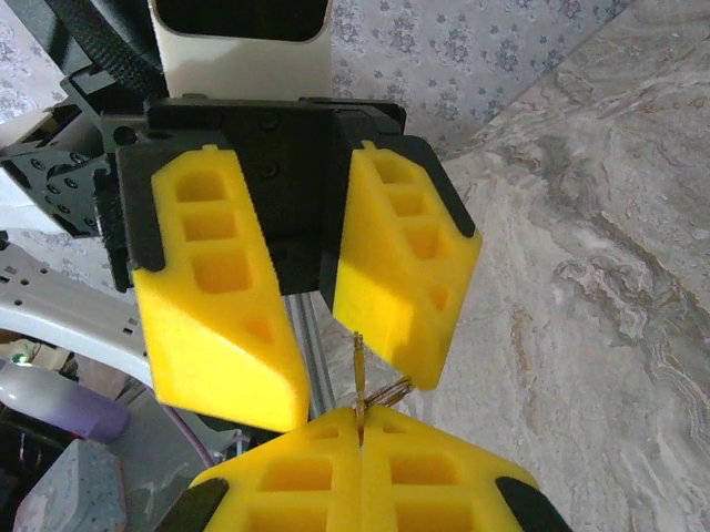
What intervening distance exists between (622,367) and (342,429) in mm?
313

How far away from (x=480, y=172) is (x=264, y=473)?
56.1 cm

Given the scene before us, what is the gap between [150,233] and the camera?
0.08 metres

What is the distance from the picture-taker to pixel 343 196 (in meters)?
0.13

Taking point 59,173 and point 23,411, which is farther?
point 23,411

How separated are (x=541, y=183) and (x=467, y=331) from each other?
0.651ft

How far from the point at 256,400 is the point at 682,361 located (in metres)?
0.33

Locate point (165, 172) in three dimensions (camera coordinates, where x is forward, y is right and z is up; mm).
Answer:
(95, -42, 21)

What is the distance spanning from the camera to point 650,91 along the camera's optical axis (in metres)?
0.47

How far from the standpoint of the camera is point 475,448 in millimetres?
73

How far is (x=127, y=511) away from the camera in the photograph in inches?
23.78

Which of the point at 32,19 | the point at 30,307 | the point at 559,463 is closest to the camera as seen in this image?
the point at 32,19

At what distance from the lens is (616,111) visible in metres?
0.48

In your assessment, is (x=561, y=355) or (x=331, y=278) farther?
(x=561, y=355)

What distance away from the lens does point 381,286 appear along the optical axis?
4.33 inches

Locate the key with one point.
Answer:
[357,371]

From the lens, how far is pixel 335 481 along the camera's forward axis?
0.06 metres

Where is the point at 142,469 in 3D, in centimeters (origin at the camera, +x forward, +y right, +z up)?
(65.0, -32.4, -30.8)
